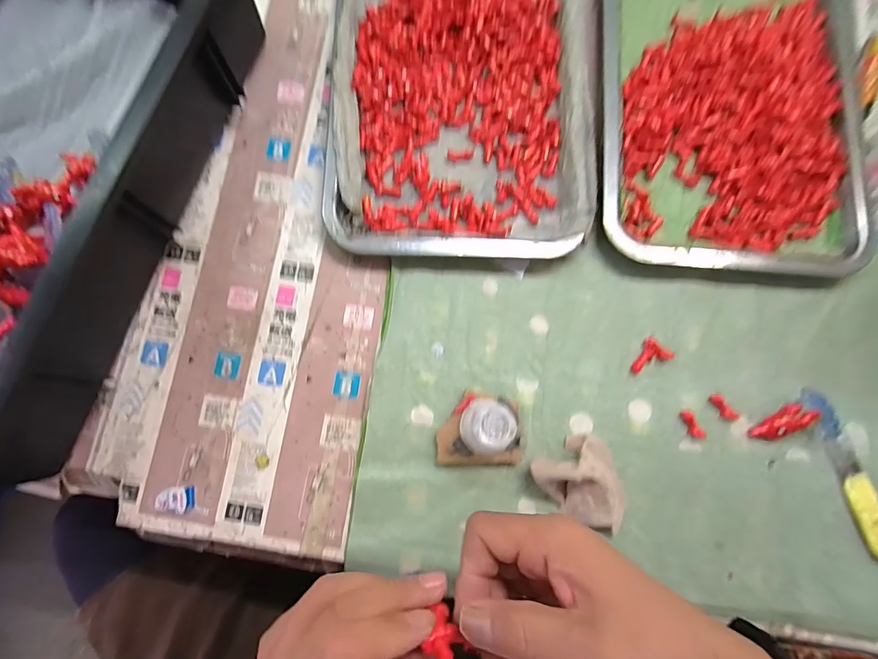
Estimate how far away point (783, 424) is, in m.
0.306
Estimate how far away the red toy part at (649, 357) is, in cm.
33.8
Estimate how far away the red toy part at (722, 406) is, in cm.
32.4
